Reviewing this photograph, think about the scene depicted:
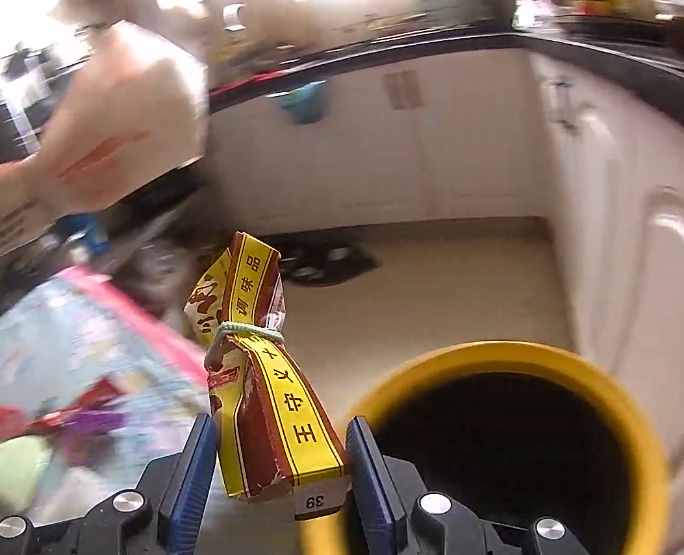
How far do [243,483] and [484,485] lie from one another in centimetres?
36.4

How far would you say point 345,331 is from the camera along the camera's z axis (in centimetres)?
122.4

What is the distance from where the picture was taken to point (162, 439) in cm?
27.3

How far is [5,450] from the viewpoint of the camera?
0.247 m

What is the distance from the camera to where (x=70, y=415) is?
299 mm

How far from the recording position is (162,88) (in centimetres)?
13.5

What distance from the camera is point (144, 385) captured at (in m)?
0.334

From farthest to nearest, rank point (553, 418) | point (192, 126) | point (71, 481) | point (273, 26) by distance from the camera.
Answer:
point (273, 26) > point (553, 418) > point (71, 481) > point (192, 126)

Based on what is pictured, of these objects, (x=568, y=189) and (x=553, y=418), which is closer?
(x=553, y=418)

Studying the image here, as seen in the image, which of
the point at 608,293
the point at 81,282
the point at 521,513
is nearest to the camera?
the point at 521,513

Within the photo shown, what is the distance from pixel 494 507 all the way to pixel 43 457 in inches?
18.59

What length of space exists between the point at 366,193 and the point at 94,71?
137.7 centimetres

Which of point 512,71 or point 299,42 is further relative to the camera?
point 299,42

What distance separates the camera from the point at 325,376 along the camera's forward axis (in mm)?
1085

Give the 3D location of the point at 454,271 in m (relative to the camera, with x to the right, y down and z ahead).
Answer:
(0.385, -0.029, 1.332)

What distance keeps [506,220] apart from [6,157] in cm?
154.6

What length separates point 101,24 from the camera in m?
1.339

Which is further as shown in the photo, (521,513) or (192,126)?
(521,513)

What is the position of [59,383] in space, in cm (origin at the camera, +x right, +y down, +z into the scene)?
(-32.7, 11.7, 36.8)

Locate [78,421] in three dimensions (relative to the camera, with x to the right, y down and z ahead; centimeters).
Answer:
(-23.1, 12.4, 27.9)

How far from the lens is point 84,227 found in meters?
1.040

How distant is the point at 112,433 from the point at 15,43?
5.609 ft

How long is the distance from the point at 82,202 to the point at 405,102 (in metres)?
1.245
